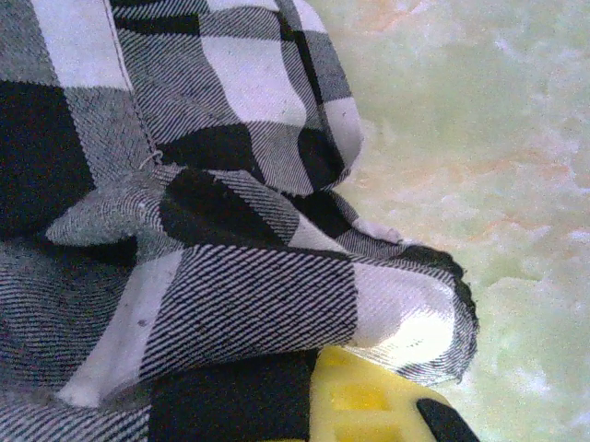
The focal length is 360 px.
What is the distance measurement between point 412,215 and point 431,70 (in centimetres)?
8.0

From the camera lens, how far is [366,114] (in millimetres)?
196

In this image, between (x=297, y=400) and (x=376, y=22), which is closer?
(x=297, y=400)

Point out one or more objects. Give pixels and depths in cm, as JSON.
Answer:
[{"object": "checked shirt", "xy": [250, 305], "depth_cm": 6.7}]

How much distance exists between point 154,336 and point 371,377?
4.3cm

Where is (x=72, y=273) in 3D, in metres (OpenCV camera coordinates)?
(-0.054, 0.012, 0.085)

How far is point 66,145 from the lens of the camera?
0.093m

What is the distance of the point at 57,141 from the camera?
0.303 ft

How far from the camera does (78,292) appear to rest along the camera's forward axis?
0.082 meters

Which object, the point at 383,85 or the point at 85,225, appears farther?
the point at 383,85

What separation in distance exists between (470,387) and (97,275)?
18.2 centimetres

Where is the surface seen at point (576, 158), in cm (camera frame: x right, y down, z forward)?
(14.6, -3.3, 18.5)

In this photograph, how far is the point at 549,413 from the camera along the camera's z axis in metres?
0.178

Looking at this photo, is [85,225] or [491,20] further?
[491,20]

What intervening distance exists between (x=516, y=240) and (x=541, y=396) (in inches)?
3.12

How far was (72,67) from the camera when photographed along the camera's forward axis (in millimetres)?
96

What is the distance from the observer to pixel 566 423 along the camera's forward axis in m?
0.177

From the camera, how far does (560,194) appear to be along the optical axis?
0.185m
